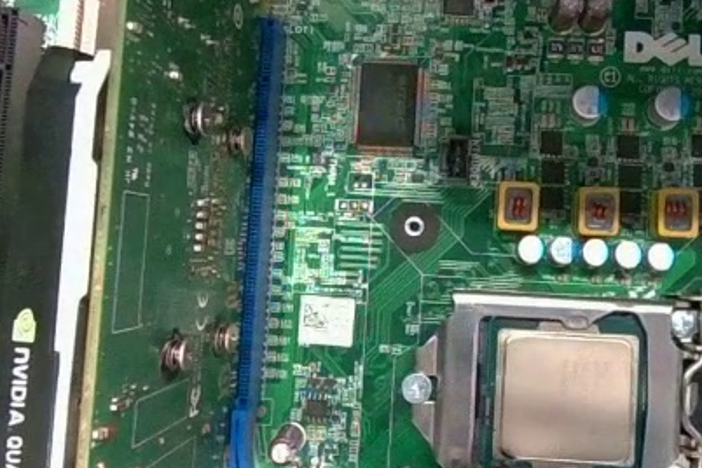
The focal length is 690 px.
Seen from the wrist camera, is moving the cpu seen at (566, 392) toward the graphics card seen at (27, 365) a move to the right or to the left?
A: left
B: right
A
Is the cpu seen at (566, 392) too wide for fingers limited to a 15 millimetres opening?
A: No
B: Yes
B
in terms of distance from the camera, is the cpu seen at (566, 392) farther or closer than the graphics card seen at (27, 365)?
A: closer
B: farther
B
